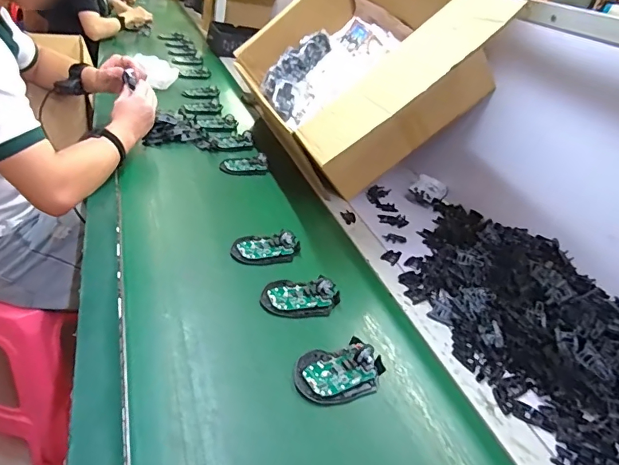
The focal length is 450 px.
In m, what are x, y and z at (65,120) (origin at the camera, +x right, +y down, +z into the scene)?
(-0.612, -0.279, 1.040)

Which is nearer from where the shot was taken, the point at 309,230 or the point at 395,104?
the point at 395,104

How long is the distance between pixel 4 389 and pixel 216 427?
44.28 inches

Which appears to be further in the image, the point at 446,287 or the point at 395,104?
the point at 446,287

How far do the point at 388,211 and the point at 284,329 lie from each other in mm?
424

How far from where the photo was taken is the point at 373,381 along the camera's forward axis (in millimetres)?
550

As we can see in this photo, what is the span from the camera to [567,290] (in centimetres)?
70.4

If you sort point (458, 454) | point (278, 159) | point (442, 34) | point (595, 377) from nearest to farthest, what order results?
point (458, 454), point (595, 377), point (442, 34), point (278, 159)

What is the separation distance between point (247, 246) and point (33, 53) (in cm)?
70.4

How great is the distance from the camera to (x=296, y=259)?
73.1cm

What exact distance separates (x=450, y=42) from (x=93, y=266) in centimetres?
60.8

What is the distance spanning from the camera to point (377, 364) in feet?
1.864

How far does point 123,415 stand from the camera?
0.439 m

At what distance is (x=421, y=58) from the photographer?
69.1 centimetres

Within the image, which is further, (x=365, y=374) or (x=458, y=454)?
(x=365, y=374)

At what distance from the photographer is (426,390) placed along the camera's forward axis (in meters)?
0.557

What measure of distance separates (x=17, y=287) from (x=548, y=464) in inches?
35.43

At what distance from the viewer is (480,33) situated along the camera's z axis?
25.64 inches

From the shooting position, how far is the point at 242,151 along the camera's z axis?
1.011m

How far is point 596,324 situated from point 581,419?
0.138 meters

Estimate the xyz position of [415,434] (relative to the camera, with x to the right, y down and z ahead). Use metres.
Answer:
(0.110, 0.217, 0.501)

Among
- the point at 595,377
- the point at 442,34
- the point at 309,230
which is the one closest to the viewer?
the point at 595,377

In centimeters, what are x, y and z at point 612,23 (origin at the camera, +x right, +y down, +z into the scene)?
(45.1, -31.6, 74.3)
